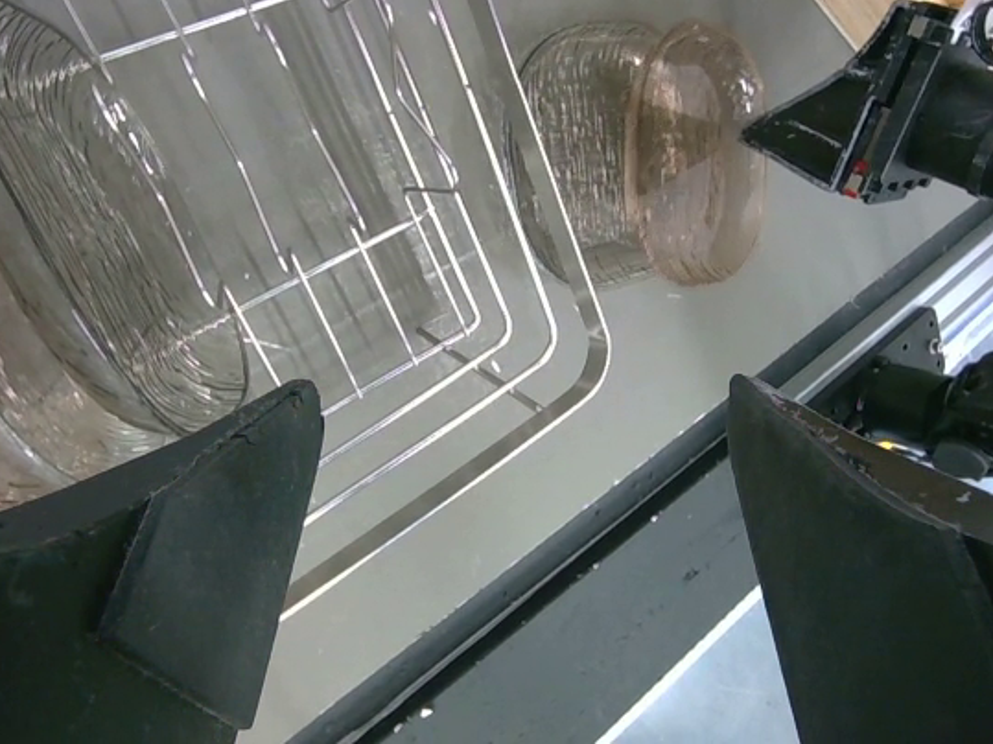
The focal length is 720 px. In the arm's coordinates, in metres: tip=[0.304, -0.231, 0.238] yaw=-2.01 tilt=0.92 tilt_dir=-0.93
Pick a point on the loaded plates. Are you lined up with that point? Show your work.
Loaded plates: pixel (83, 266)
Where the gripper would land if it went straight down: (278, 306)
Offset right in the image ≈ -0.078 m
Offset up in the image ≈ 0.021 m
Image right, in the arm's axes = (cos(yaw), sin(yaw)) = (cos(-2.01), sin(-2.01)) = (-0.425, -0.905)
Image up, in the arm's axes = (-sin(yaw), cos(yaw)) = (0.905, -0.425)
Move = offset right * image right + offset up * image up = -0.078 * (-0.425, -0.905) + 0.021 * (0.905, -0.425) = (0.052, 0.062) m
Goal = tip + move = (0.304, -0.231) + (0.052, 0.062) = (0.356, -0.169) m
Distance to move = sqrt(0.052^2 + 0.062^2) = 0.081 m
Lined up (within 0.02 m)? 0.081 >= 0.02, so no
